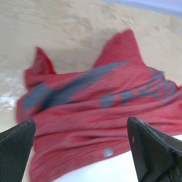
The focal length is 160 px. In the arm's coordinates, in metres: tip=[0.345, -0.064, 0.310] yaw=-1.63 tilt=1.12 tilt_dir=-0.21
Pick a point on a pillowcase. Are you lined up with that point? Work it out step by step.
Pillowcase: at (99, 102)
Where the gripper would land if lowered straight down: (64, 125)
Gap right in the image ≈ 0.054 m
Gap up in the image ≈ 0.037 m
Image right, in the arm's axes = (cos(yaw), sin(yaw)) = (cos(-1.63), sin(-1.63)) = (-0.059, -0.998)
Image up, in the arm's axes = (-sin(yaw), cos(yaw)) = (0.998, -0.059)
Move = gap right × image right + gap up × image up = 0.054 × (-0.059, -0.998) + 0.037 × (0.998, -0.059) = (0.034, -0.056) m
New position = tip + move = (0.345, -0.064) + (0.034, -0.056) = (0.379, -0.120) m
Distance to move = √(0.034² + (-0.056)²) = 0.066 m
Lined up (within 0.02 m)? 0.066 ≥ 0.02, so no
